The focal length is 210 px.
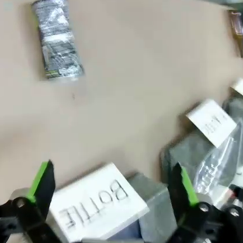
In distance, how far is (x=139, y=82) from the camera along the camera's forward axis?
1.325ft

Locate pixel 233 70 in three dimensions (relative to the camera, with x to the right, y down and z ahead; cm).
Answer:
(44.4, -19.4, 73.5)

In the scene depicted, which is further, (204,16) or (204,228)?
(204,16)

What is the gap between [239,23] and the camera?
26.82 inches

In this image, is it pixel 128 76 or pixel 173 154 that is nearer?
pixel 128 76

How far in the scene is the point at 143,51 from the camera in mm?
403

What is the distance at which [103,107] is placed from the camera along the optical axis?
355 millimetres

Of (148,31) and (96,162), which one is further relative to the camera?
(148,31)

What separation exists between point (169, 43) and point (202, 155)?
0.258 meters

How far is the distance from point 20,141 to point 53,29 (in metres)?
0.158

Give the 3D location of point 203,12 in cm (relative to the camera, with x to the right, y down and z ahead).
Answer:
(26.2, -33.1, 56.4)

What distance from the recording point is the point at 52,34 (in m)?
0.241

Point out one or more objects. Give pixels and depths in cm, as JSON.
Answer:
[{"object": "can", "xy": [56, 37], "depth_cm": 24.4}]

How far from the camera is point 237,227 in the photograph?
8.2 centimetres

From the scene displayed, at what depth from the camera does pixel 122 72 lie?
14.78 inches

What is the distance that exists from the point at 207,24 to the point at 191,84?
22.8 cm

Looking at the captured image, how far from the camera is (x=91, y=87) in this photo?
33.5cm

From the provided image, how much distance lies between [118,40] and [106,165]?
0.224 meters
